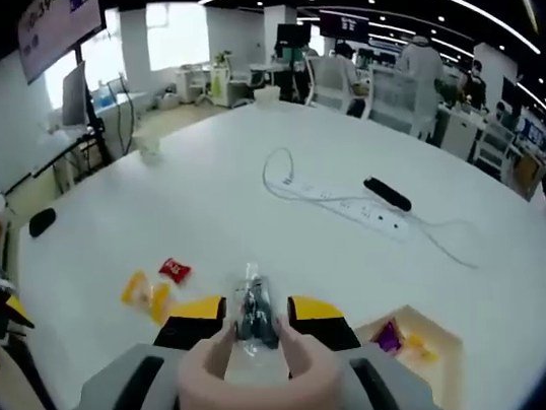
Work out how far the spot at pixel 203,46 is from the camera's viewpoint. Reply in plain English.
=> By my estimate, the spot at pixel 203,46 is 405.7 cm from the camera.
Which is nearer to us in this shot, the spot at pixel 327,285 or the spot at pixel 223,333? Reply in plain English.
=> In this photo, of the spot at pixel 327,285 and the spot at pixel 223,333, the one closer to the camera is the spot at pixel 223,333.
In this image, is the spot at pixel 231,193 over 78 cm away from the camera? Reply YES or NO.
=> NO.
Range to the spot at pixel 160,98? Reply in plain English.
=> The spot at pixel 160,98 sits 375.7 cm from the camera.
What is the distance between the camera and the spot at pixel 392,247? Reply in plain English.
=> Along the camera's viewing axis, the spot at pixel 392,247 is 30.9 cm out.
